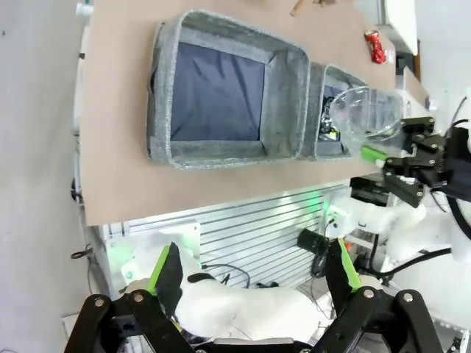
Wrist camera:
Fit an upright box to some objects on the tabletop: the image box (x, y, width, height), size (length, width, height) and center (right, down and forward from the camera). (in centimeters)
1. gray fabric storage bin: [147, 10, 164, 159], [28.9, 22.8, 8.5], [-0.2, -13.6, 43.1] cm

